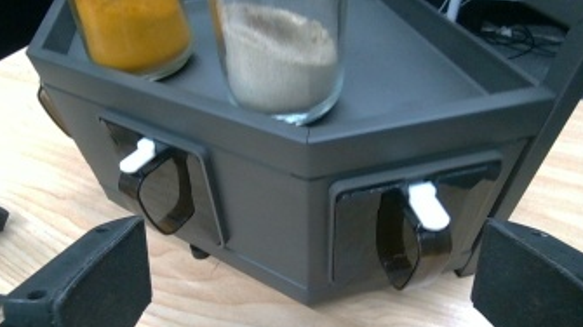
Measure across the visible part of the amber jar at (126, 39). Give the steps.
Actual span ≈ 5.6 cm
Opposite edges: (82, 39), (190, 39)
Span in the image = 190 - 82 = 108 px
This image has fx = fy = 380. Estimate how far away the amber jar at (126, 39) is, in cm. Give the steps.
Distance = focal length · actual span / span in the image = 380 · 5.6 / 108 = 19.7 cm
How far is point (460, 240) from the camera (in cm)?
19.6
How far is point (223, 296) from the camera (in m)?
0.231
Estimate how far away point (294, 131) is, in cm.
14.1
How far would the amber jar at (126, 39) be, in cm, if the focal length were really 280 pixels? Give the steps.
Distance = focal length · actual span / span in the image = 280 · 5.6 / 108 = 14.5 cm
